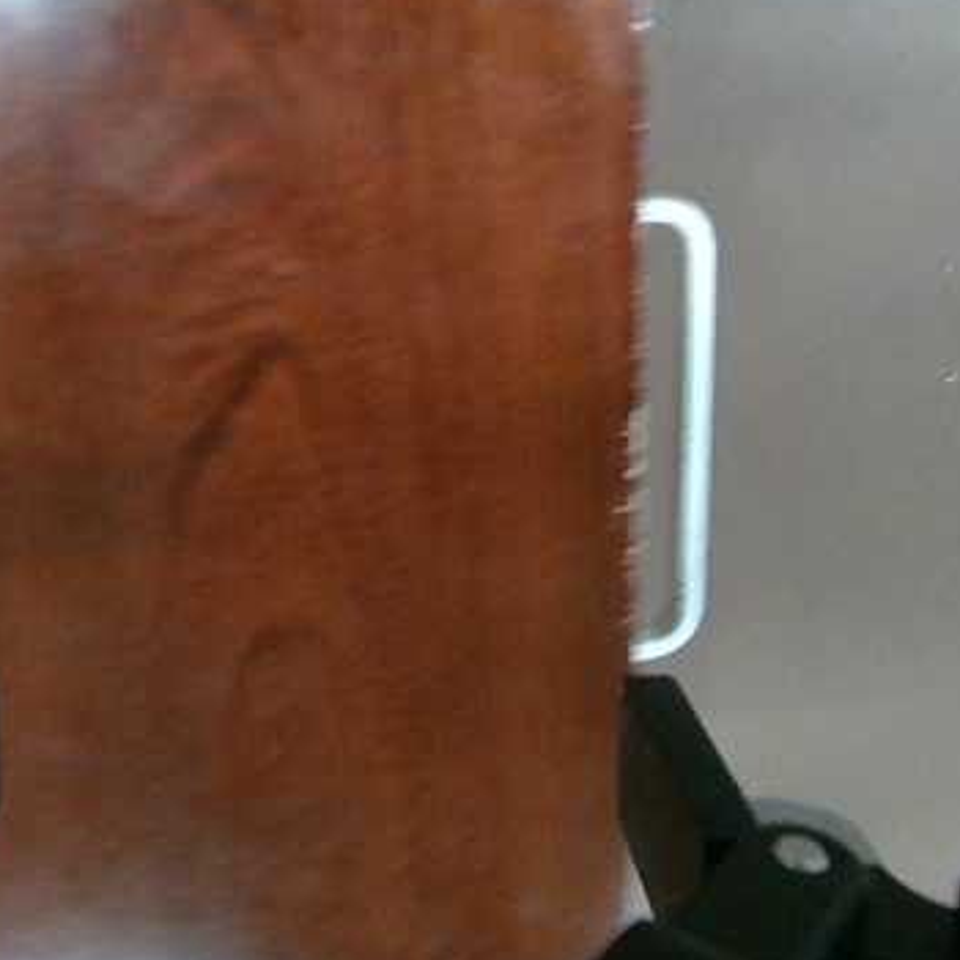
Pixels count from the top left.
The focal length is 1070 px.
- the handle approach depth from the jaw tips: 35.3 cm.
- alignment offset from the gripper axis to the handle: Right: 16.7 cm, up: 0.7 cm.
